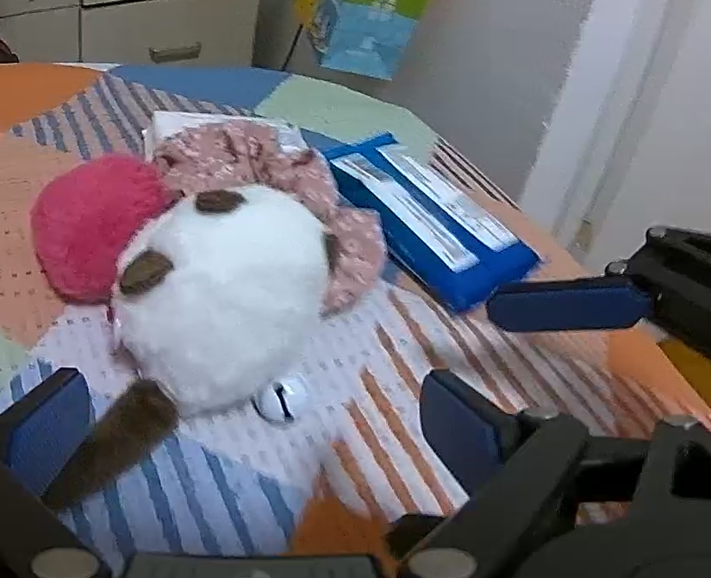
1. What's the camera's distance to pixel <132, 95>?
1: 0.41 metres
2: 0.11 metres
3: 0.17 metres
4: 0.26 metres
1: 0.41 metres
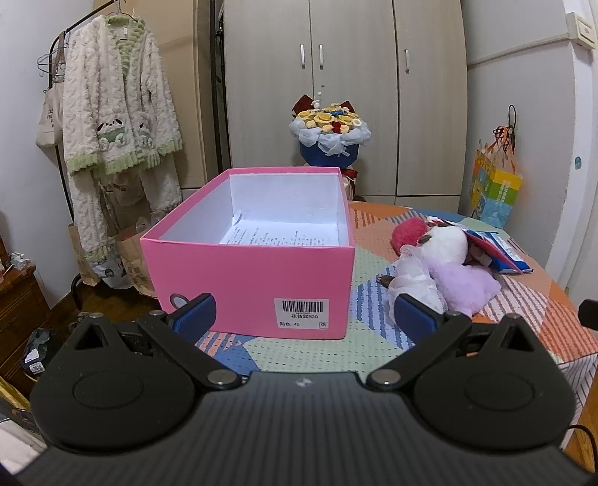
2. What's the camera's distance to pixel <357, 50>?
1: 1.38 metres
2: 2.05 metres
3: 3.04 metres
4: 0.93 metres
4: 0.93 metres
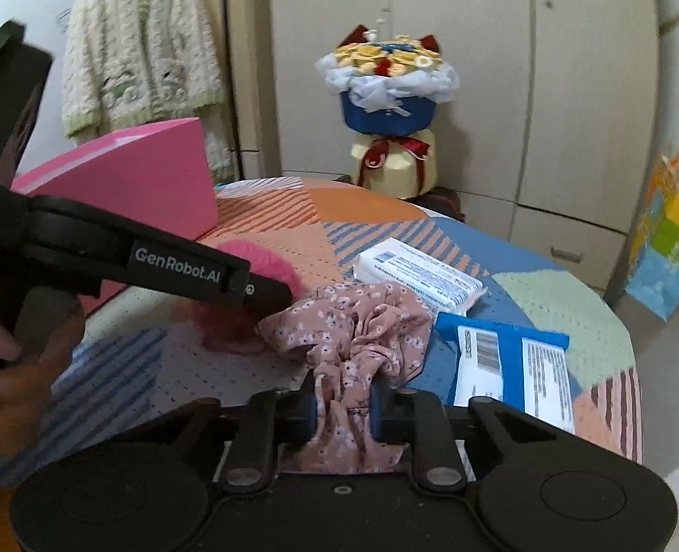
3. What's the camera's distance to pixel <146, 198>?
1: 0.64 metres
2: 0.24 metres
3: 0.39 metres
2: 0.24 metres
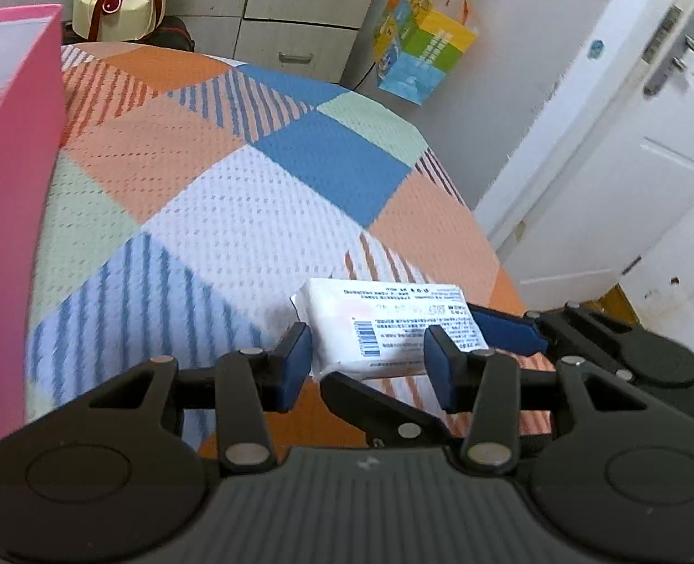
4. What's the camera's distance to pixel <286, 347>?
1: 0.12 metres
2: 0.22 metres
1: 0.12 metres
